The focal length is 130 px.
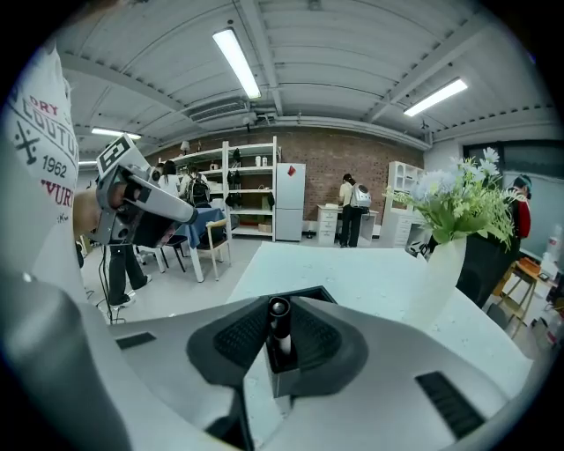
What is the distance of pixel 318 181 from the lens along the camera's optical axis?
2.829 meters

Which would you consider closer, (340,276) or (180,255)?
(340,276)

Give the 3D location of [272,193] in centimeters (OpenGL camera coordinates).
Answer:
(-17.6, 64.6, -240.1)

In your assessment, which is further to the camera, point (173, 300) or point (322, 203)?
point (322, 203)

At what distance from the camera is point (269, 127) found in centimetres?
255.6

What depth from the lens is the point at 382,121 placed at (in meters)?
2.087

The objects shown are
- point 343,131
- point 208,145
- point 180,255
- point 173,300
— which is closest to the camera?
point 173,300

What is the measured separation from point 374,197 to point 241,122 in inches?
136.23

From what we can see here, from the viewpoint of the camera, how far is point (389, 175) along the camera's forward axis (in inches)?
99.69

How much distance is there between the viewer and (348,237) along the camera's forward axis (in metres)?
2.422

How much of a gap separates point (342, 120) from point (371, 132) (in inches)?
33.12

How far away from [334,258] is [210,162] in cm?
342.9

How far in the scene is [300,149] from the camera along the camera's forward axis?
2668 mm

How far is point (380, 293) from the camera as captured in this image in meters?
0.285

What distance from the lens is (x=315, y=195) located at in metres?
2.930

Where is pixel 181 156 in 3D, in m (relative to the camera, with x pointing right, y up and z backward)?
(-2.258, 1.609, -2.326)

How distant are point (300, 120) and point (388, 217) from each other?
284.5 cm

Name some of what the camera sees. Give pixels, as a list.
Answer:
- holder (308, 292)
- black pen (278, 320)
